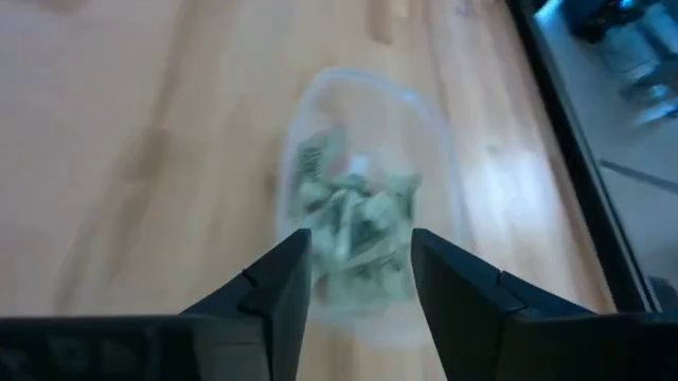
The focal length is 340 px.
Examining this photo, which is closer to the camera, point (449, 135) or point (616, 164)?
point (449, 135)

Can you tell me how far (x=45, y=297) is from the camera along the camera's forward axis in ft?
0.459

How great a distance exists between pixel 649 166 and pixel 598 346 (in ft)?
10.113

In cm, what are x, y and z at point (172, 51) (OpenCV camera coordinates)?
(-10.4, -8.7, 21.7)

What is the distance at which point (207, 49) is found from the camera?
22.8cm

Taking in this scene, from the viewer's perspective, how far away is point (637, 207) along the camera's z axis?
2025 mm

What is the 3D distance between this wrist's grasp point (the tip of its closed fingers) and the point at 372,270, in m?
0.076

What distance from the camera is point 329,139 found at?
0.232 meters

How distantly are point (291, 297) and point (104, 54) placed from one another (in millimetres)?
202

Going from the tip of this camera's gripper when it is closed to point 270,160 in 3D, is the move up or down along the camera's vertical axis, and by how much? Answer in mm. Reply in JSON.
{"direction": "up", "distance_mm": 36}

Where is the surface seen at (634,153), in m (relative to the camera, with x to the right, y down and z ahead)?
(2.007, -0.238, 2.305)

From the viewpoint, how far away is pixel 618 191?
2026 mm

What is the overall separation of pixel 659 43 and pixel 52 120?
3827mm

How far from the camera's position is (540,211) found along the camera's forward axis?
0.937ft

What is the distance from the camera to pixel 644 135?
2.477 meters

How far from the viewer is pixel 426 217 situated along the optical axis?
0.235m

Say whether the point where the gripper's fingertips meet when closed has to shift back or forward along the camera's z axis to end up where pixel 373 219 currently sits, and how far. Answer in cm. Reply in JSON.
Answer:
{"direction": "forward", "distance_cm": 7.8}

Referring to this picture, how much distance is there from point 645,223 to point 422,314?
98.45 inches

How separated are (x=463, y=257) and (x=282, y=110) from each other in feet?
0.571

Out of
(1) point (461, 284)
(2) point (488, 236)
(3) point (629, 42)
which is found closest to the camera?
(1) point (461, 284)

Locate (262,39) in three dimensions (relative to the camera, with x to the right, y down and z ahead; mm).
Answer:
(-54, -109, 252)

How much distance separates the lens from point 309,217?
0.188 m

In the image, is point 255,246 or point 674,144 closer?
point 255,246

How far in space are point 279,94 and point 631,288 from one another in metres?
0.301

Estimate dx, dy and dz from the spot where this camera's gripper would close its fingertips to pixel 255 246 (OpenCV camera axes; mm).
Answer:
(-53, 11, 73)

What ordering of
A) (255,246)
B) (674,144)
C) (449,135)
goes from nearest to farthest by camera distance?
(255,246) < (449,135) < (674,144)

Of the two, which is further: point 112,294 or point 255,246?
point 255,246
